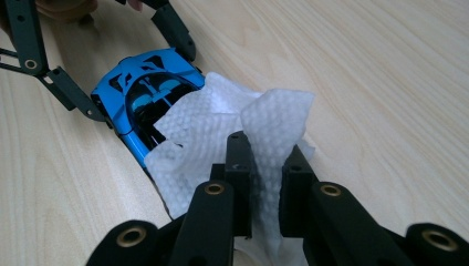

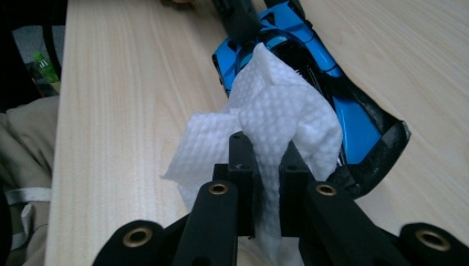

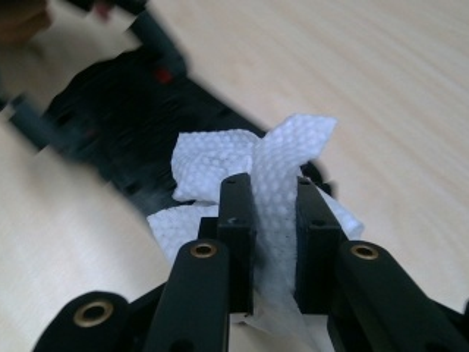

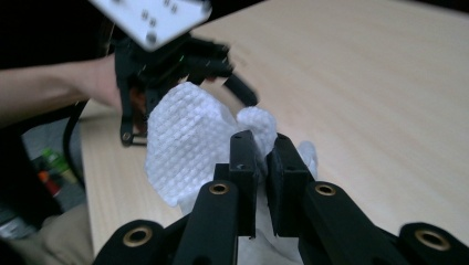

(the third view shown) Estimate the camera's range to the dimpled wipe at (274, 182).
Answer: The camera is separated from the dimpled wipe at (274, 182) by 8.1 cm.
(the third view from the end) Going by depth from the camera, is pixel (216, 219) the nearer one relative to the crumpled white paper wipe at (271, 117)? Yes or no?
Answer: yes
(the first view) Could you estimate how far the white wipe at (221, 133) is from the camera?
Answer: The distance from the camera to the white wipe at (221, 133) is 10.0 cm.
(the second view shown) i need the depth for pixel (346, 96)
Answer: Along the camera's viewing axis, pixel (346, 96) is 13.6 cm out.
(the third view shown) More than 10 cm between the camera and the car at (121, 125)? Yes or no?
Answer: yes
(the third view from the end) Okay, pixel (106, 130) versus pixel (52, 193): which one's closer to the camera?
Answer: Comparing pixel (106, 130) and pixel (52, 193), the smaller distance from the camera belongs to pixel (52, 193).
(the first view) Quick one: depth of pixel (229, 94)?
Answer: The distance from the camera to pixel (229, 94) comes out to 12.4 cm.
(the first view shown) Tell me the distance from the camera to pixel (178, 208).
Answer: Pixel (178, 208) is at a depth of 10.3 cm.
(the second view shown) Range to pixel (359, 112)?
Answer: The z-distance from the camera to pixel (359, 112) is 13.0 cm.
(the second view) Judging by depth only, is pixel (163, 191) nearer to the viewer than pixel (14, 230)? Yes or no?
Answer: yes
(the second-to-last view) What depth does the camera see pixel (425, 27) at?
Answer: Pixel (425, 27) sits 26.0 cm from the camera.
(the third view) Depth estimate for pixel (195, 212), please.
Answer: The depth of pixel (195, 212) is 9.2 cm.
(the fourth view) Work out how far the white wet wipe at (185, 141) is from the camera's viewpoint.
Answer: The z-distance from the camera to the white wet wipe at (185, 141) is 12.5 cm.
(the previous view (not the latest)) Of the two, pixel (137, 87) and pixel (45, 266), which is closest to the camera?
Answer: Between pixel (137, 87) and pixel (45, 266), the one closer to the camera is pixel (45, 266).
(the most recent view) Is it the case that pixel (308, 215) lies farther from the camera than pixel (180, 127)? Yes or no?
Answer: no
